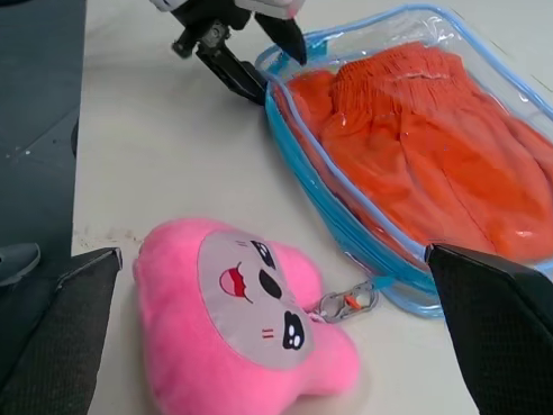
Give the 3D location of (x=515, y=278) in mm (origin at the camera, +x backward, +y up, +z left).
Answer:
(-74, -12, -40)

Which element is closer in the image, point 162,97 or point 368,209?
point 368,209

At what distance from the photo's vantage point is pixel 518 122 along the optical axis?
0.301m

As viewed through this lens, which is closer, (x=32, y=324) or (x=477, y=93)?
(x=32, y=324)

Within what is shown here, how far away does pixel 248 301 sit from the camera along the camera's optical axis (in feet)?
0.526

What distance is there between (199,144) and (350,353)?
17.6 cm

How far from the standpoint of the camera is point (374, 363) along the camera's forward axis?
0.654 ft

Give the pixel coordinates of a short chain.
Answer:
(345, 301)

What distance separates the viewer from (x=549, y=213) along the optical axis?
245mm

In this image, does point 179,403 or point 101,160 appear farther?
point 101,160

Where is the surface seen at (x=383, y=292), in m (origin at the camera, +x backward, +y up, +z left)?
(-0.224, -0.043, -0.054)

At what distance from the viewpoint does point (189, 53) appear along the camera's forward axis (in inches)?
11.24

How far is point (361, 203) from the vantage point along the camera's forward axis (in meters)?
0.233

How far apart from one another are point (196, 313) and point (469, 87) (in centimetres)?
26.6

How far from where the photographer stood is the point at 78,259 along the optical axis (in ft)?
0.280

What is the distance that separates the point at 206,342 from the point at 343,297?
93 mm

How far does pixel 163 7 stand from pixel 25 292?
23.0cm

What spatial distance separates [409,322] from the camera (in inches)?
8.43
